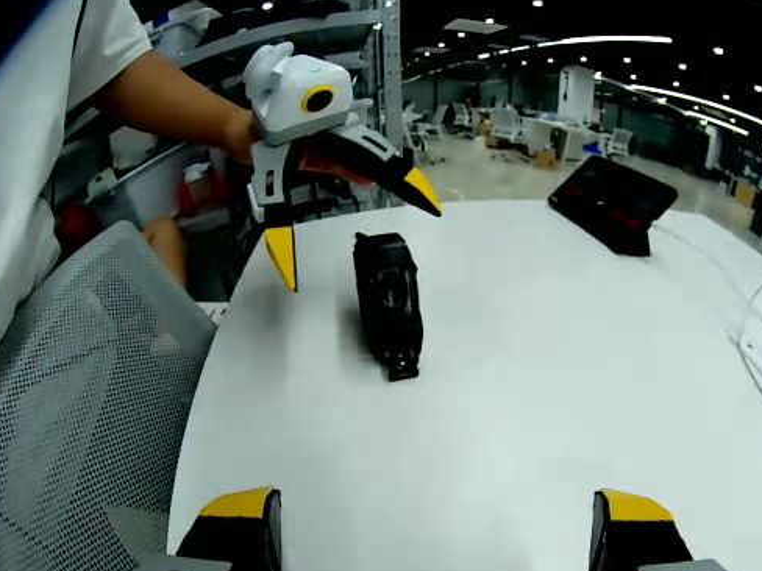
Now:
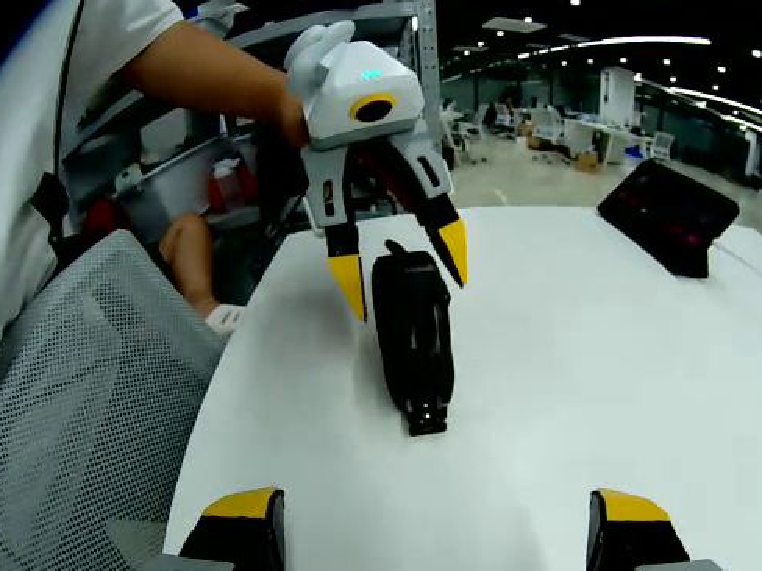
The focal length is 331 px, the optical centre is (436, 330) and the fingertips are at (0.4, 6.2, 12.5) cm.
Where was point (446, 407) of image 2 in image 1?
[418, 357]
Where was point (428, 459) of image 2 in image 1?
[405, 404]
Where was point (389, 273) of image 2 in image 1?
[368, 249]
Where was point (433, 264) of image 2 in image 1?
[402, 241]
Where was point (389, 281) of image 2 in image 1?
[368, 255]
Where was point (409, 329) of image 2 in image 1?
[386, 291]
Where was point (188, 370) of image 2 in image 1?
[182, 357]
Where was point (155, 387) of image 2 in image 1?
[151, 375]
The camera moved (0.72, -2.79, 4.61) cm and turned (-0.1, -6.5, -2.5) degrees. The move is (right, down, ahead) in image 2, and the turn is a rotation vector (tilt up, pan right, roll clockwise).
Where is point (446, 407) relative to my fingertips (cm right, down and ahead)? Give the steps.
In image 1: (418, 357)
Lens distortion: small
With the camera's turn undone = (418, 357) rotated by (0.1, 6.5, 2.5) degrees = (454, 356)
Parallax in y = 356 − 407 = -51 px
Pixels from centre = 356 − 330 = 26 px
Depth = (focal length × move down − pixels from centre × move ahead) / parallax = (331 × (-2.79) − 26 × 4.61) / (-51) = (-923.49 − 119.86) / (-51) = -1043.35 / (-51) = 20.5 cm
Right of the camera ≈ 0.6 cm
Down from the camera ≈ 4.9 cm
Offset = (right, down, depth) − fingertips = (0.6, 4.9, 20.5) − (0.4, 6.2, 12.5) = (0.2, -1.3, 8.0) cm
Between the fingers? no
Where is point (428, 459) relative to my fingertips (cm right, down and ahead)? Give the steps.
In image 1: (405, 404)
Lens distortion: too large to triangulate
Estimated depth ≈ 19.1 cm
Right of the camera ≈ -0.5 cm
Down from the camera ≈ 7.9 cm
Offset = (right, down, depth) − fingertips = (-0.5, 7.9, 19.1) − (0.4, 6.2, 12.5) = (-0.9, 1.7, 6.6) cm
Between the fingers? no
